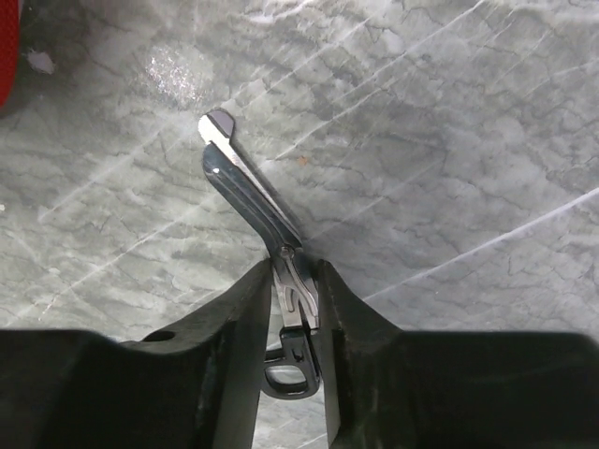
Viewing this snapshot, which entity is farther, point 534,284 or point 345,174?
point 534,284

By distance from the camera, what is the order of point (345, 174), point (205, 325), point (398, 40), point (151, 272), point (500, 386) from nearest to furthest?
point (500, 386) → point (205, 325) → point (398, 40) → point (345, 174) → point (151, 272)

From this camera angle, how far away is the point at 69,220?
0.14m

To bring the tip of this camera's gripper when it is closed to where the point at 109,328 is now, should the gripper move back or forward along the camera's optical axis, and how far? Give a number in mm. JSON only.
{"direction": "forward", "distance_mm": 20}

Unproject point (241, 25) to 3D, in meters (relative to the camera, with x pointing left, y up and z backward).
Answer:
(0.019, 0.057, -0.106)

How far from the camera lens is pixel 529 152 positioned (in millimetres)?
124

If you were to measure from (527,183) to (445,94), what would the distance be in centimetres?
4.6

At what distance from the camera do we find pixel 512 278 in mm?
152

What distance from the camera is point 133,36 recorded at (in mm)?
108

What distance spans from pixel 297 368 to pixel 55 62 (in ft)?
0.50

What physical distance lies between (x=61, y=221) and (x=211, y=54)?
8.8 cm

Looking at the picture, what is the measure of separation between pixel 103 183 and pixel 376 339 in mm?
112

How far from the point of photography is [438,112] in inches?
4.64

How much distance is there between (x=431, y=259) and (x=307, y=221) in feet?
0.17

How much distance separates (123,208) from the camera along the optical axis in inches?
5.40

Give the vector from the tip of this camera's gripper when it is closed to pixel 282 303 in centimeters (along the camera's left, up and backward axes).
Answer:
(0.5, -1.6, -0.7)

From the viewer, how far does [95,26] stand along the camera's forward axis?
0.11 m

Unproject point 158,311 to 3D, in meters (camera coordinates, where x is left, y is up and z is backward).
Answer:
(0.066, -0.040, -0.164)

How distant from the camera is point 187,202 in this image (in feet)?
0.45

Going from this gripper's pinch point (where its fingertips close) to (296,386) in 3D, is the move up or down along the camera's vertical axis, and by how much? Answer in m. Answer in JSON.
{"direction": "down", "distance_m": 0.064}

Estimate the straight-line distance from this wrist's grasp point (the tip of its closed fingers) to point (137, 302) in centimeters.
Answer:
7.2

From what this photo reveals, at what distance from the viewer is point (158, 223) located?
0.14 m

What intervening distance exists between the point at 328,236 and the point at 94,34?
0.10m

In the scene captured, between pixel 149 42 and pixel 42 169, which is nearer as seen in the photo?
pixel 149 42

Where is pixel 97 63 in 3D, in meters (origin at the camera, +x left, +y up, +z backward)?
(0.064, 0.049, -0.112)

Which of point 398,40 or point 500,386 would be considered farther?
point 398,40

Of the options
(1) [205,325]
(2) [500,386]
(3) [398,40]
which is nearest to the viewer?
(2) [500,386]
